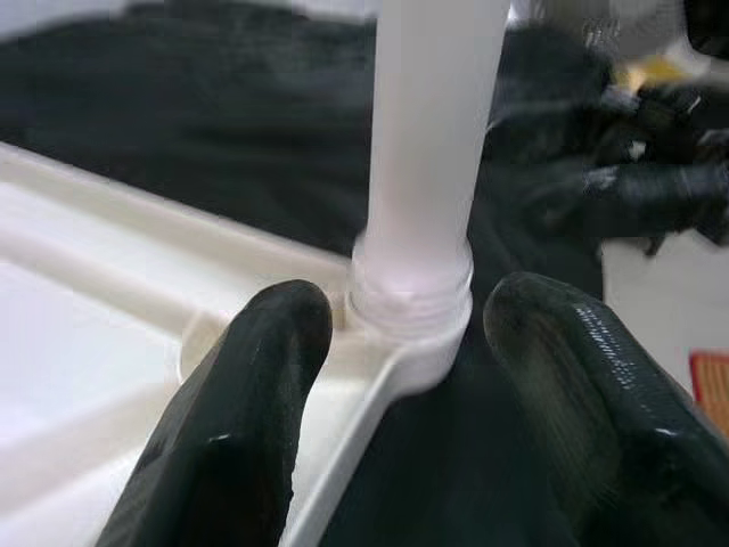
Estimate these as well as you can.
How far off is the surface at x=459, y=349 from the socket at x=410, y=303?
4.1 cm
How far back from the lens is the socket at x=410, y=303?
18.9 cm
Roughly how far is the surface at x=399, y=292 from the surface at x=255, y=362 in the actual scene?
12.7 cm
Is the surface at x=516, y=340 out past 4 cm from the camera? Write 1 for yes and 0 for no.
1
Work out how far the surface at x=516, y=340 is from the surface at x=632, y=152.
16.1 cm
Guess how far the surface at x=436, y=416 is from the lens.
18.9 cm
